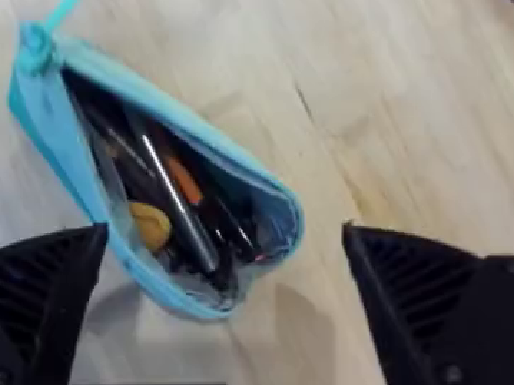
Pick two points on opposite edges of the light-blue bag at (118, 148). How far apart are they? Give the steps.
Actual size ~ 20.4 cm
Endpoints: (17, 54), (256, 277)
Apparent size = sqrt((256 - 17)**2 + (277 - 54)**2) = 327 px
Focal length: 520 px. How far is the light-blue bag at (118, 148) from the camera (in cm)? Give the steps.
Distance = focal length * actual size / apparent size = 520 * 20.4 / 327 = 32.4 cm
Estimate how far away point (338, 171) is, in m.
0.421
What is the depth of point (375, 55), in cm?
44.5
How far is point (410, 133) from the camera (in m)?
0.437
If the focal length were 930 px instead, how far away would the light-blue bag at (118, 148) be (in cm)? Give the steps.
Distance = focal length * actual size / apparent size = 930 * 20.4 / 327 = 58.0 cm
